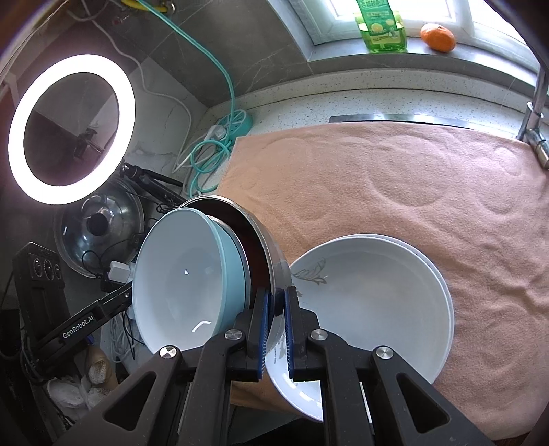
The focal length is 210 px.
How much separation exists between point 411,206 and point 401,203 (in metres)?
0.01

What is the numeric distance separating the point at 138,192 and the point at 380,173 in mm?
632

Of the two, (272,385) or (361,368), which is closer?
(361,368)

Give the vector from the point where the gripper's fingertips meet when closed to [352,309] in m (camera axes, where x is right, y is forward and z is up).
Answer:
(0.078, 0.072, -0.037)

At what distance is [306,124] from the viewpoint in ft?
1.26

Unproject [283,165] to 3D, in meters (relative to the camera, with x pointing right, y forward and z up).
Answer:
(0.013, 0.327, 0.118)

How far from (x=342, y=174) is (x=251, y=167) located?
0.548ft

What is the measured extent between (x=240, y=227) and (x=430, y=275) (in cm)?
15.9

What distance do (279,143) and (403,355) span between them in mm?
364

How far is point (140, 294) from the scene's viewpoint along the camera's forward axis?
0.15 m

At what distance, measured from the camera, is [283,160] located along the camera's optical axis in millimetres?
331

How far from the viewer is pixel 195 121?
52.7 cm

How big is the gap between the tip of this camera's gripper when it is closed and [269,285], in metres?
0.01

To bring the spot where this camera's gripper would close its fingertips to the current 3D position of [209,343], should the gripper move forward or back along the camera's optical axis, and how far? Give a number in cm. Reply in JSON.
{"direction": "back", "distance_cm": 5.8}

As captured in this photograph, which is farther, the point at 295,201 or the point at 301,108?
the point at 301,108

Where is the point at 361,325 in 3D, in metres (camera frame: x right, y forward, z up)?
(0.087, 0.192, -0.089)

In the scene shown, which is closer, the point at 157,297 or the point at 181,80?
the point at 157,297

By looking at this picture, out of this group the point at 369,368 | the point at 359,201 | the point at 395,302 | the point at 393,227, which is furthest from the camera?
the point at 359,201

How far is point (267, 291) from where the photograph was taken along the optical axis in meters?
0.11

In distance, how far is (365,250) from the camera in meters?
0.19

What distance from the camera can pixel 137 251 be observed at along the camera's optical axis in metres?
0.52

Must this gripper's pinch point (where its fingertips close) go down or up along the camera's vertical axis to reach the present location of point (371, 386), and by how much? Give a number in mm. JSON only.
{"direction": "down", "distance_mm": 17}

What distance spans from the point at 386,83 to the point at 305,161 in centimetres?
27.2

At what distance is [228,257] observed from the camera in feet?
0.38

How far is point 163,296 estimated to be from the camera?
0.509ft

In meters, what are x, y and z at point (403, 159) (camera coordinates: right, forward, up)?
(0.170, 0.232, 0.106)

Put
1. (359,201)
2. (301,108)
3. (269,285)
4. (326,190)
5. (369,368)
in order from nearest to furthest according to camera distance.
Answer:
(369,368), (269,285), (359,201), (326,190), (301,108)
